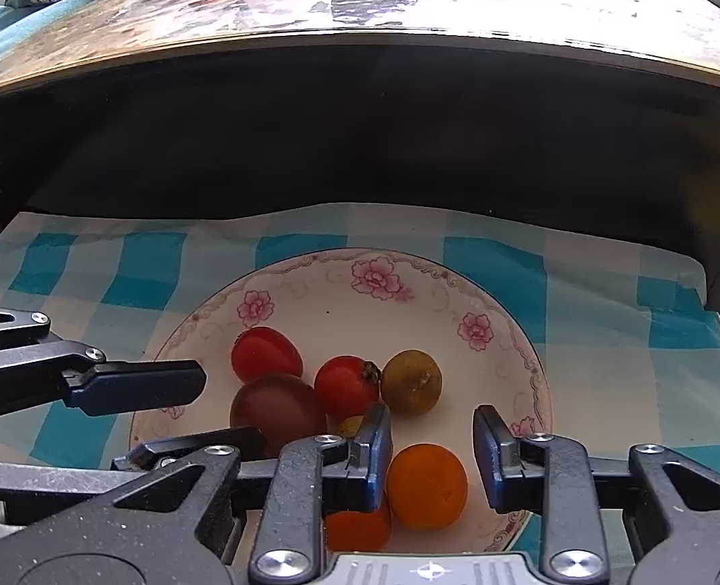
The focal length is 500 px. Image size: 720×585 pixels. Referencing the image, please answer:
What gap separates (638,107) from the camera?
19.3 centimetres

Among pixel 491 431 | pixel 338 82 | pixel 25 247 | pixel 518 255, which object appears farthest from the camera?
pixel 25 247

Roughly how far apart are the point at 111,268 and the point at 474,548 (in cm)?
29.2

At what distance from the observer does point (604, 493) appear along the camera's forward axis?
0.081m

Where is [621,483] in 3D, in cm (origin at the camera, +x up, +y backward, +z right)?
(-3.6, -8.0, 4.8)

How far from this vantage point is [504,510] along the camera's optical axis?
9.2 cm

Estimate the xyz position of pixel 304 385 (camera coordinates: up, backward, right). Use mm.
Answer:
(-38, -203, -23)

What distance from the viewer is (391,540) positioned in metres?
0.179

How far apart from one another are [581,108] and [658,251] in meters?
0.103

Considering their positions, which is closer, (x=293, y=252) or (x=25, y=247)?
(x=293, y=252)

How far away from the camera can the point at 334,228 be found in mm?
286

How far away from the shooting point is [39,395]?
0.142 metres

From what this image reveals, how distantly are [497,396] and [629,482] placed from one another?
130 mm

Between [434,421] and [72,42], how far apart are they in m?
0.352

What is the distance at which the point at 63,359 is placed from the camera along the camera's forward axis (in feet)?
0.481

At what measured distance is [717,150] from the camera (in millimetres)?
194

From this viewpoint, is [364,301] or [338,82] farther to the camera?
[364,301]

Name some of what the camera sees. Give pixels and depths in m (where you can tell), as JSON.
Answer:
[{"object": "dark glass-topped table", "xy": [499, 15]}, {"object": "flowered plate", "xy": [324, 285], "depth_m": 0.260}]
